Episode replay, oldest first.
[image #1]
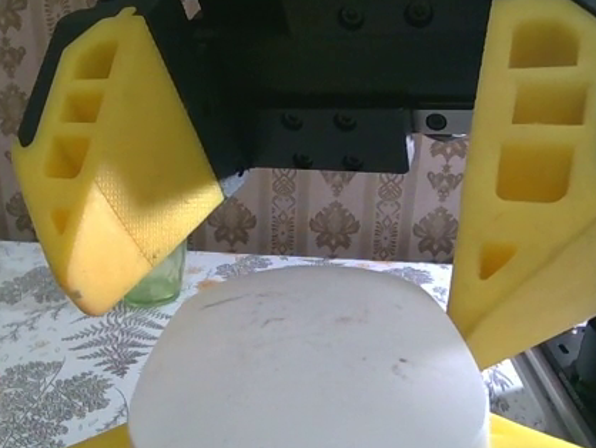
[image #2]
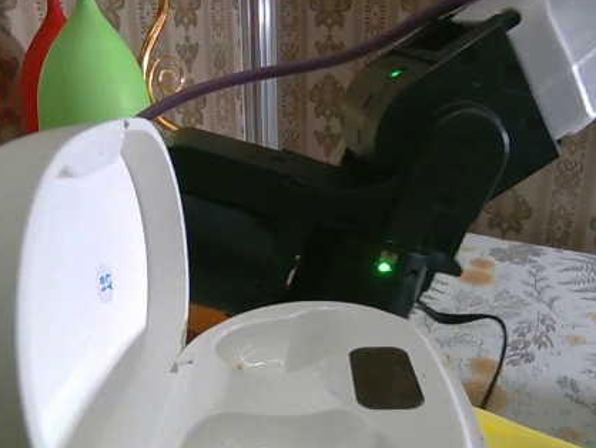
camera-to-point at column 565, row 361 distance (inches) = 18.7
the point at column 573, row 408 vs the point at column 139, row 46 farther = point at column 139, row 46
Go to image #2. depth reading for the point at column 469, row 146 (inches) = 7.6
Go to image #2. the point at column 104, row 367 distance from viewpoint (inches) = 3.1
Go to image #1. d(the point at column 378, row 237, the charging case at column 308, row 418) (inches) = 28.1
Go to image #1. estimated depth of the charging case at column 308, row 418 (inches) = 2.1
